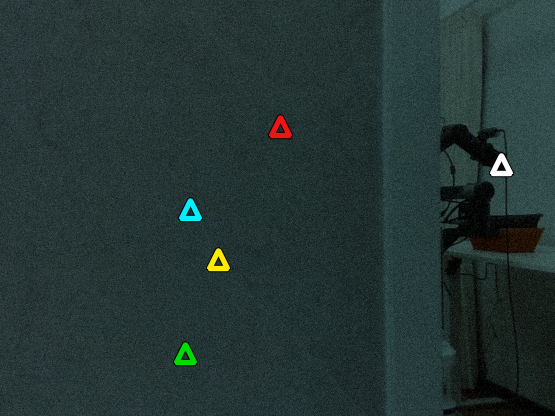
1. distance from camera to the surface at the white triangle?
I'd estimate 1.783 meters.
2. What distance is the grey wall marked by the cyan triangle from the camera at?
It's 0.465 meters away.
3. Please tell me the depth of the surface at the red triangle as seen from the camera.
0.486 meters.
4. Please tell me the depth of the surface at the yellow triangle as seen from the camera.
It's about 0.472 meters away.
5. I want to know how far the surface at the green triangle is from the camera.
Roughly 0.469 meters.
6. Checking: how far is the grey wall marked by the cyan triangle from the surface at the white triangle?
It comes to 1.558 meters.
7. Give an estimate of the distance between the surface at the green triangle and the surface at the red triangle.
Estimated: 0.223 meters.
